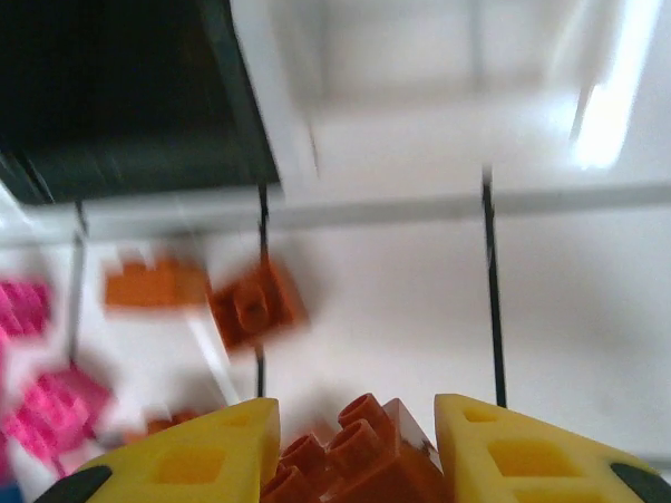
From the fingertips, the distance to the orange-brown brick at <362, 460> comes to 0.4in.
